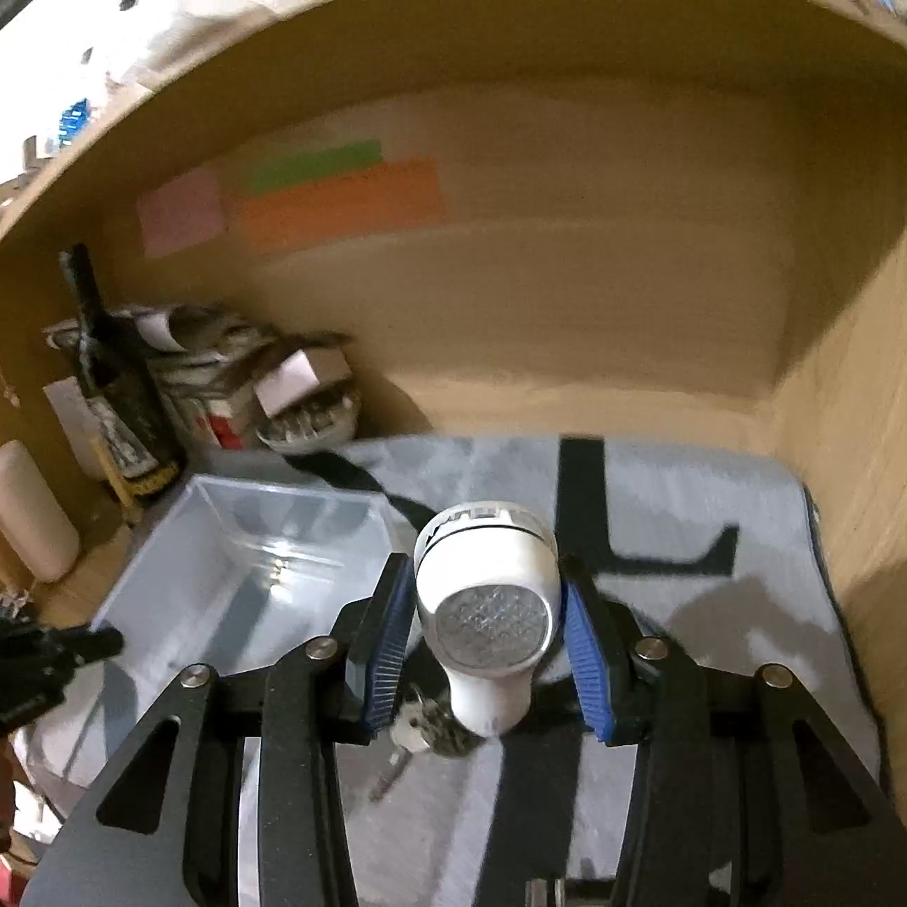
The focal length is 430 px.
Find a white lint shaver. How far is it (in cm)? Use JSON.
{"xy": [489, 599], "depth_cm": 10.4}
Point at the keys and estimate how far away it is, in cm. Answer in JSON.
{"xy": [423, 726], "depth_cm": 20.5}
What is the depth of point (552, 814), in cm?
16.0
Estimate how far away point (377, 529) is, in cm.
25.0
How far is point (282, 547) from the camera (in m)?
0.299
